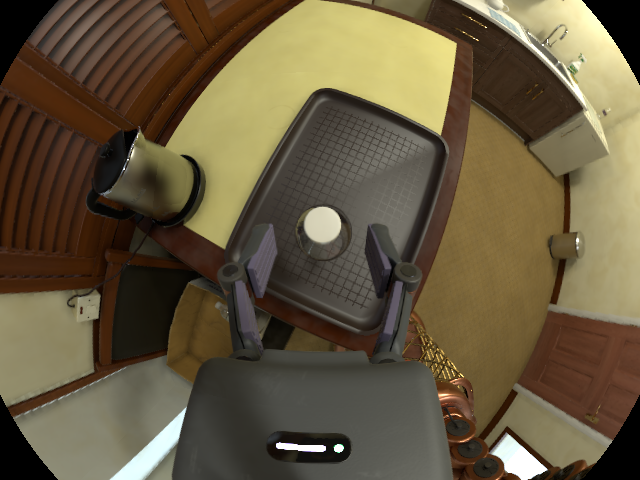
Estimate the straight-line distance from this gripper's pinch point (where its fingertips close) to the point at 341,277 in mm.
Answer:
258

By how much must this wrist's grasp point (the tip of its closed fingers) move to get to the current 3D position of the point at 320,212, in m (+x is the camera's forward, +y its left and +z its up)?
(0.043, 0.000, 0.028)

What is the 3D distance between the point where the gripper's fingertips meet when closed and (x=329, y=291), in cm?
26.2

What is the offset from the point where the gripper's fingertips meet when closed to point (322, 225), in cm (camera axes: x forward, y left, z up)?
(4.2, -0.2, 1.7)

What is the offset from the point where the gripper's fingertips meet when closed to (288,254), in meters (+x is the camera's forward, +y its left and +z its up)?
(0.254, 0.058, -0.021)

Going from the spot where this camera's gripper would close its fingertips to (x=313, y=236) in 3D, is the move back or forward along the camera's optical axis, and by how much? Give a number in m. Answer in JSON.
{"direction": "forward", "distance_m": 0.042}

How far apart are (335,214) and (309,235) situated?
0.092 ft

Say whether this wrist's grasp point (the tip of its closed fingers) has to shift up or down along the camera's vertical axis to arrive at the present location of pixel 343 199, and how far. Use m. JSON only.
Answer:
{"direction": "up", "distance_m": 0.081}

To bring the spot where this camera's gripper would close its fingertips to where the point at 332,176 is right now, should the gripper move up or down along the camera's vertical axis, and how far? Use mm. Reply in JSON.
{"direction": "up", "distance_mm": 128}

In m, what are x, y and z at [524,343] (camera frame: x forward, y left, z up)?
(1.157, -1.888, -0.956)

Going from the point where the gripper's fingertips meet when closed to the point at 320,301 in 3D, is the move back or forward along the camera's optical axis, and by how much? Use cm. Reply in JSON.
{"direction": "forward", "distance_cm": 24.5}

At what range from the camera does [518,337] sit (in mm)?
1169

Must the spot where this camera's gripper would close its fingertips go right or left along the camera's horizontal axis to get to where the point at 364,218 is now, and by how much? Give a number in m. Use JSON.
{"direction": "right", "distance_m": 0.083}

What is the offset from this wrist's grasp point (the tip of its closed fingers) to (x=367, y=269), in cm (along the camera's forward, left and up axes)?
(24.7, -8.7, -4.9)

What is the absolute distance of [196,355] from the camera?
0.81 meters

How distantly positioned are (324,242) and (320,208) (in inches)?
1.14

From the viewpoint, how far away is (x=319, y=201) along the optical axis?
0.40m

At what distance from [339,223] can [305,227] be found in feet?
0.09

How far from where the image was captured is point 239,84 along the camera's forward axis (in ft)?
1.43

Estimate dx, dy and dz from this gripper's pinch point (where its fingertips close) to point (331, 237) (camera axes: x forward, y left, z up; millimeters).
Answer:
(41, -9, 7)
